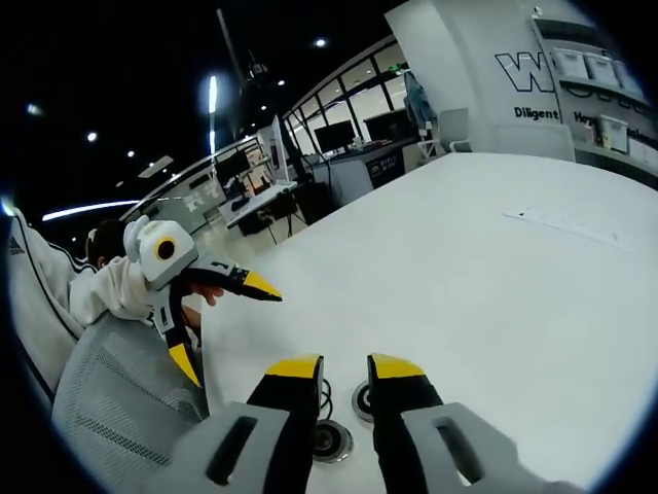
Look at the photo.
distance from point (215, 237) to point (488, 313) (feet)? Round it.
About 16 ft.

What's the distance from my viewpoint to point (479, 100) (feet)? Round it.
About 5 ft.

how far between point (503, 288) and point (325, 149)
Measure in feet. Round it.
About 9 ft.

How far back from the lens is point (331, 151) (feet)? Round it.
About 9 ft.

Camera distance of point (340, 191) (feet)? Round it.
About 8 ft.

